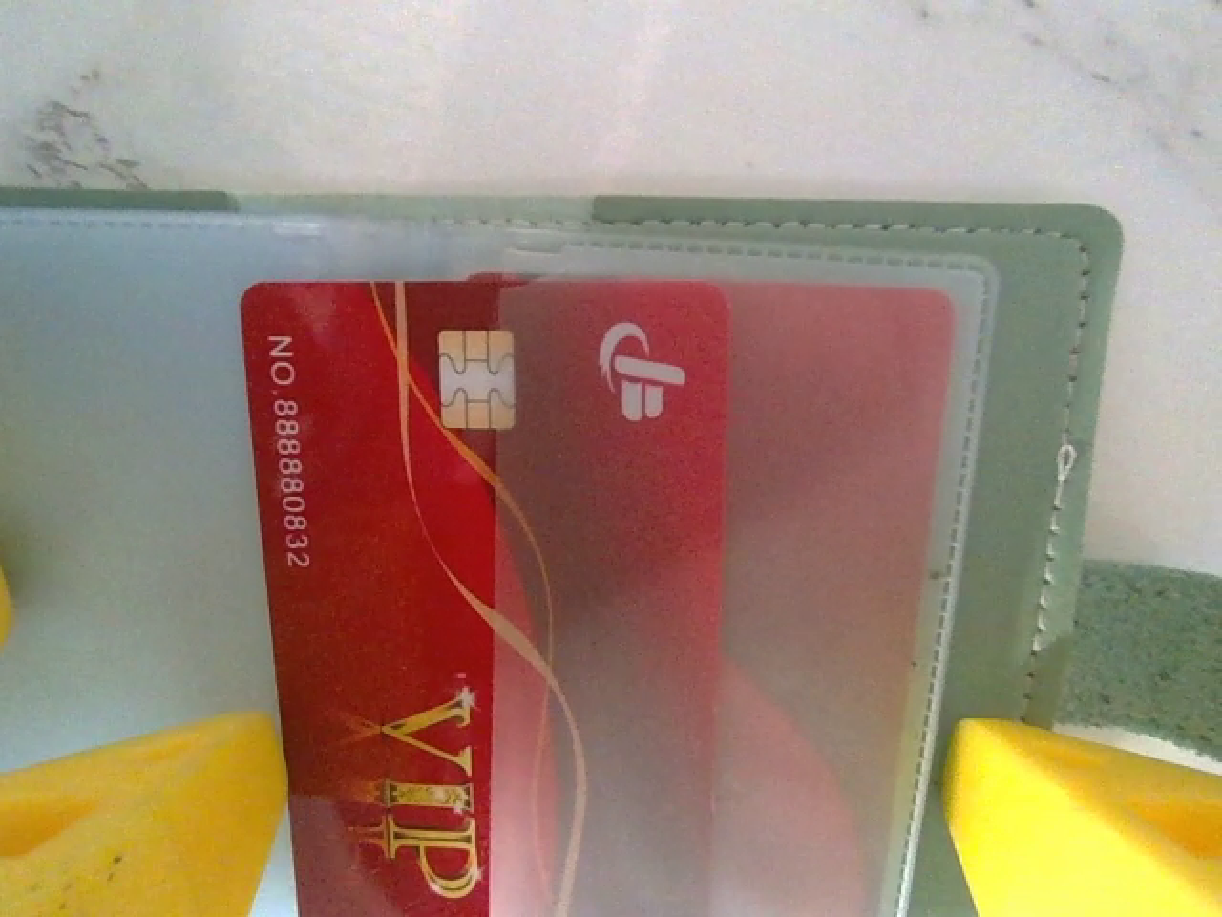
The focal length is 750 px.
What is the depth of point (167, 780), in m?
0.073
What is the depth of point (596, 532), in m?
0.086
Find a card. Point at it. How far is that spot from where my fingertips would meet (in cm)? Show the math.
Where the fingertips would meet: pixel (615, 755), depth: about 9.3 cm
Card: pixel (489, 457), depth: about 8.5 cm
Ahead = object depth - fingertip depth = 8.5 - 9.3 = -0.8 cm
Right of the fingertips: about -1.4 cm
Down from the fingertips: about -3.7 cm
Total distance = sqrt(ahead^2 + right^2 + down^2) = sqrt((-0.8)^2 + (-1.4)^2 + (-3.7)^2) = 4.0 cm
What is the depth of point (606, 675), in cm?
9.0
